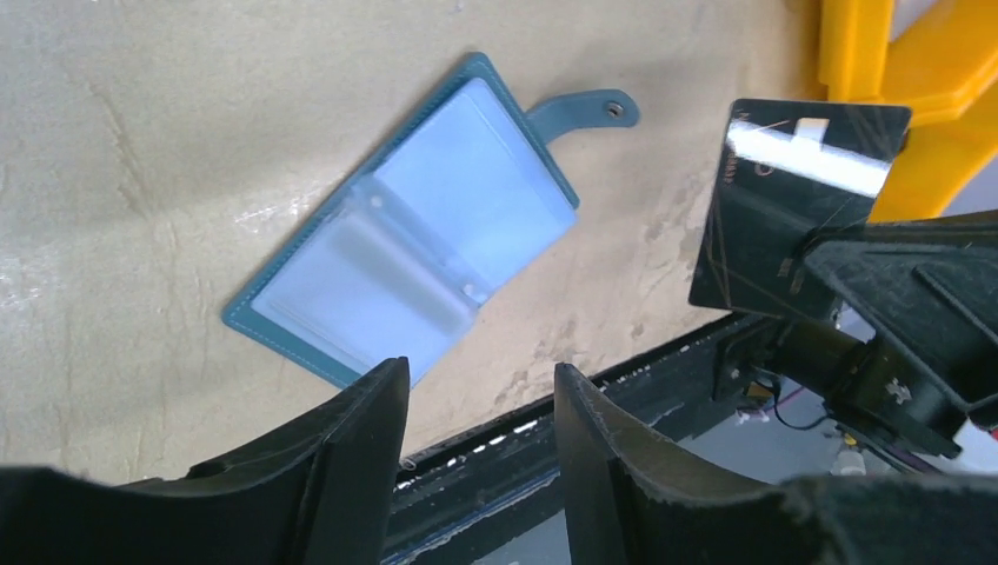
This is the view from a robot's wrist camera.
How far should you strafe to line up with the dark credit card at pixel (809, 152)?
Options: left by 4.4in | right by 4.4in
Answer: right by 4.4in
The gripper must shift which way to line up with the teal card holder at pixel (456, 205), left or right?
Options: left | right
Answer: left
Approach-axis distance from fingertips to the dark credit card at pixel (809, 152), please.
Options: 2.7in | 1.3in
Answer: 2.7in
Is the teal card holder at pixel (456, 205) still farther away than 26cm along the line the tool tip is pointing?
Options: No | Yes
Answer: No
